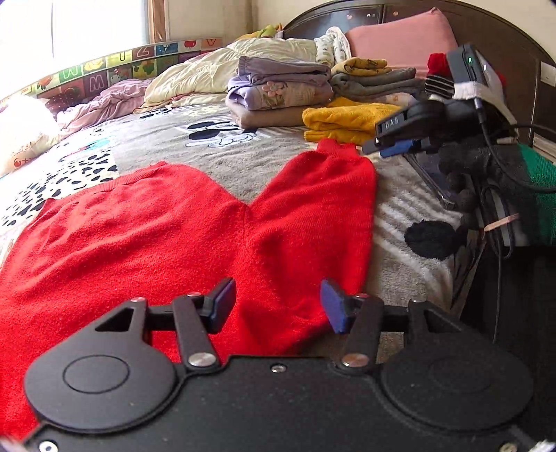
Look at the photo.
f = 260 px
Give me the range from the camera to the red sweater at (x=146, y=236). I'd estimate 0.211 meters.
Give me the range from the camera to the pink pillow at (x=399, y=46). I'd estimate 0.771 meters.
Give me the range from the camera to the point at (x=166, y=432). I'd estimate 0.035 meters.
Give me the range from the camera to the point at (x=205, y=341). I'd estimate 0.068 meters.
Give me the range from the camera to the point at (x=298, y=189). I'd estimate 0.269 meters.
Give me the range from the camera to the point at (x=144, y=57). I'd estimate 1.247 meters.
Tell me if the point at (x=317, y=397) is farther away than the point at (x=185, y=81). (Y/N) N
